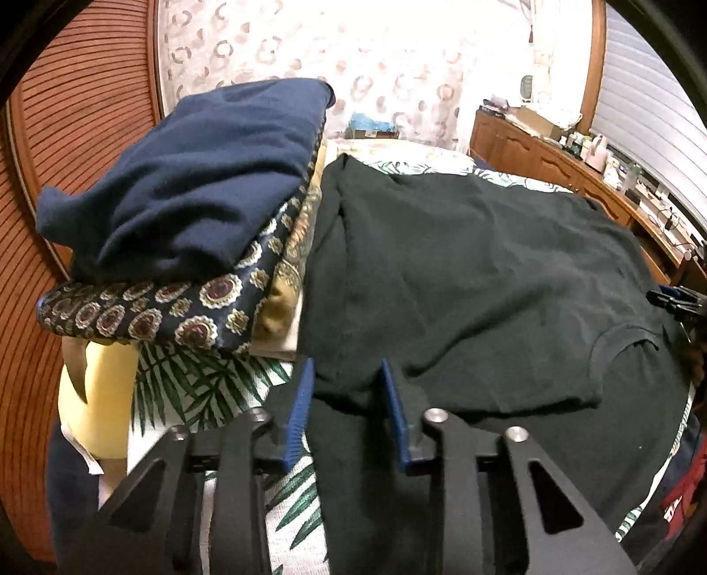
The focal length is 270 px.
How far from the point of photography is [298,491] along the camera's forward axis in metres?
0.097

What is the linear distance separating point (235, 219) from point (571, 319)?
228 mm

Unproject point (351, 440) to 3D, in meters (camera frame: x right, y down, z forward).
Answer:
(0.002, 0.064, 0.112)

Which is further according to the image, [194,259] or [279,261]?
[279,261]

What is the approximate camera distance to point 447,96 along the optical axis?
153.5 cm

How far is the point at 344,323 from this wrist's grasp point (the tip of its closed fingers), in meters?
0.024

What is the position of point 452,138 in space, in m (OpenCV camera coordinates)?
(0.837, -1.271, 1.799)

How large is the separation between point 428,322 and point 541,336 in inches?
3.40

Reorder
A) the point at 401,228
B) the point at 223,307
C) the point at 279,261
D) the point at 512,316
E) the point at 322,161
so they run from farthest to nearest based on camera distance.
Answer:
the point at 322,161, the point at 401,228, the point at 512,316, the point at 279,261, the point at 223,307

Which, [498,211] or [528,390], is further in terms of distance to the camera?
[498,211]

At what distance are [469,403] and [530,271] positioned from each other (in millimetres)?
127

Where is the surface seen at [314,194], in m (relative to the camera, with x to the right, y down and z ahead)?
(-0.023, -0.073, 0.184)

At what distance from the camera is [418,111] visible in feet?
5.364

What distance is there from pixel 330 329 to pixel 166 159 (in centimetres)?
12.0

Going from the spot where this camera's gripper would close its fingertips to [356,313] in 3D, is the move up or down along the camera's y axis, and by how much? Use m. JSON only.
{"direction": "up", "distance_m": 0.027}

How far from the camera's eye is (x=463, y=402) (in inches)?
4.73

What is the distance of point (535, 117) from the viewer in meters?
1.171

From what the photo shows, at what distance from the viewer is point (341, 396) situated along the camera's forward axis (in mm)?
121

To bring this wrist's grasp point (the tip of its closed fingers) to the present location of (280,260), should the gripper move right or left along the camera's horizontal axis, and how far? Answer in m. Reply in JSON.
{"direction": "left", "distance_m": 0.029}

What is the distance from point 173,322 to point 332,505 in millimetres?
96

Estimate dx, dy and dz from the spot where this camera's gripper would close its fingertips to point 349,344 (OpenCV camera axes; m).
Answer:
(0.001, -0.012, 0.003)

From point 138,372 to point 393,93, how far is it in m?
2.113

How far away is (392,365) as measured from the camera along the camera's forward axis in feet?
0.365

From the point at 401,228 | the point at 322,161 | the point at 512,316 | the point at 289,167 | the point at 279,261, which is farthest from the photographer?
the point at 322,161

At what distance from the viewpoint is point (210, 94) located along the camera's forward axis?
192mm

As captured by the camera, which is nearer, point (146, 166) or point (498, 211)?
point (146, 166)

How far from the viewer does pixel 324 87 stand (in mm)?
210
